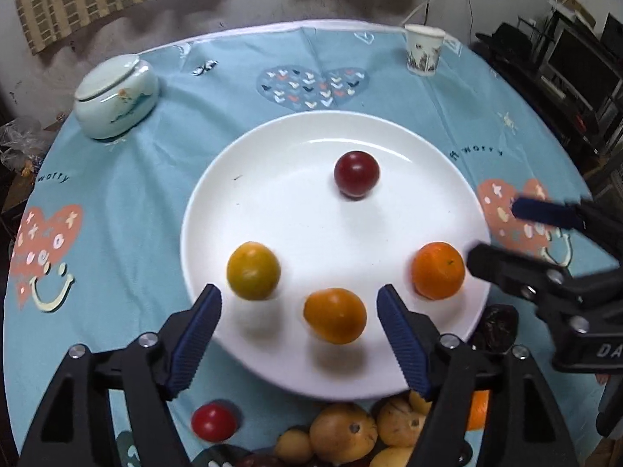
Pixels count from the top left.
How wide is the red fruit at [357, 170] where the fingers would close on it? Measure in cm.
4.0 centimeters
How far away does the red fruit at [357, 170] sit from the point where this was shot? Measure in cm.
21.3 centimeters
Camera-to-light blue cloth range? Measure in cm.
24.8 centimeters
